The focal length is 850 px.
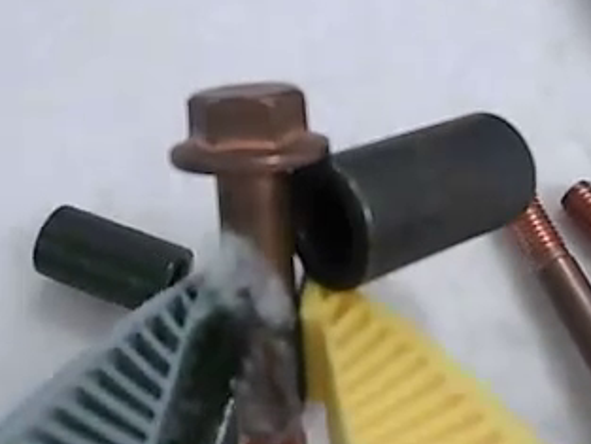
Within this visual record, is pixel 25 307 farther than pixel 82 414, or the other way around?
pixel 25 307

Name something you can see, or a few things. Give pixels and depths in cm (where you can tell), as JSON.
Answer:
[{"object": "short sleeve", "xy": [112, 252], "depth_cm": 19.9}, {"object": "long sleeve", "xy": [416, 199]}, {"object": "copper bolt", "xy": [240, 133], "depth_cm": 10.7}]

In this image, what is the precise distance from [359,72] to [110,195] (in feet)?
0.253

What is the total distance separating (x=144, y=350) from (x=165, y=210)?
0.397 ft

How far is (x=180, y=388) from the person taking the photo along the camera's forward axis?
0.102 metres

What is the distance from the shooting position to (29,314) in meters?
0.218

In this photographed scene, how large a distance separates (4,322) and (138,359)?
12.5 cm

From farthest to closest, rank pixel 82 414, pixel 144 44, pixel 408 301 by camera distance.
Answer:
1. pixel 144 44
2. pixel 408 301
3. pixel 82 414

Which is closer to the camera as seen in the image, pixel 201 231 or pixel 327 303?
pixel 327 303

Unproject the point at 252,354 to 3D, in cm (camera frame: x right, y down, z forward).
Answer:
(-0.6, 1.8, 11.6)

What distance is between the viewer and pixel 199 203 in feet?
0.742

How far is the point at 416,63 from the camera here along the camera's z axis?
0.777 feet

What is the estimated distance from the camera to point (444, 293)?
209mm

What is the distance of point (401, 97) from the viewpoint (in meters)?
0.233

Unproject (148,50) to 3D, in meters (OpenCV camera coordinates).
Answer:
(-0.044, -0.051, 0.250)

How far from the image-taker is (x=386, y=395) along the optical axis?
0.325 feet

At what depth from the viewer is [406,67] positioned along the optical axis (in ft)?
0.777

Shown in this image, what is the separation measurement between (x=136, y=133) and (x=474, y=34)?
10.0 centimetres
